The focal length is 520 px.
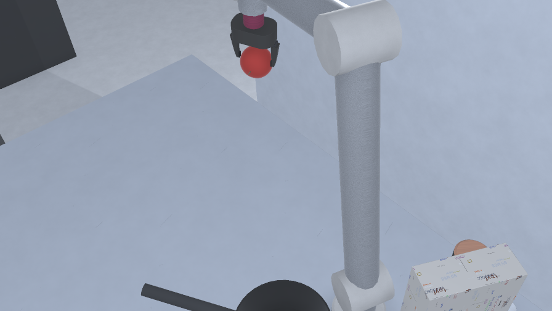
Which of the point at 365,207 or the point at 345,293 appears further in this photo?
the point at 345,293

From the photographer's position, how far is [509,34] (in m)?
1.023

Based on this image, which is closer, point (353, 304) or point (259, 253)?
point (353, 304)

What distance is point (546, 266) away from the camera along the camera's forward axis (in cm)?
124.8

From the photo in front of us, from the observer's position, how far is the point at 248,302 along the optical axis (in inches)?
36.49

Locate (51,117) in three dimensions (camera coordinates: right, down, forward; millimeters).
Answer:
(-1134, -191, 2616)

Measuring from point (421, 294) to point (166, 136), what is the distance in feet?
2.665

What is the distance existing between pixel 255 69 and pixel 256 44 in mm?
74

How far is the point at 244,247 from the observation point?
1101mm

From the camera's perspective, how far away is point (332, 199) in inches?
46.64

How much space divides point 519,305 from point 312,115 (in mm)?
918

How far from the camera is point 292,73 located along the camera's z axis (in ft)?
5.551

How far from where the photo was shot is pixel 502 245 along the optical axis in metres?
0.813

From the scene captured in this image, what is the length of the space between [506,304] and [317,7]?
22.01 inches

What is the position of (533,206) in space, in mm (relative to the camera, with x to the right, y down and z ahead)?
(591, 116, 1187)

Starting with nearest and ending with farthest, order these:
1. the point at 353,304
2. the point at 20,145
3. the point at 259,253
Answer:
the point at 353,304 < the point at 259,253 < the point at 20,145

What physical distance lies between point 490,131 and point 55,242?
1.000 metres

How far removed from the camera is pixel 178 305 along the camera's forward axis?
0.895 meters

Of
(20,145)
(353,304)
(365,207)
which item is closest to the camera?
(365,207)

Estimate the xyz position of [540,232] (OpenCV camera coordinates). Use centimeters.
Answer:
(61.8, 18.1, 121.1)

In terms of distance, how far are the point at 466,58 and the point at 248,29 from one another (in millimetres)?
484

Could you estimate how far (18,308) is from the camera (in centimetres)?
102.1

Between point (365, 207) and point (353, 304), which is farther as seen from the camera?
point (353, 304)
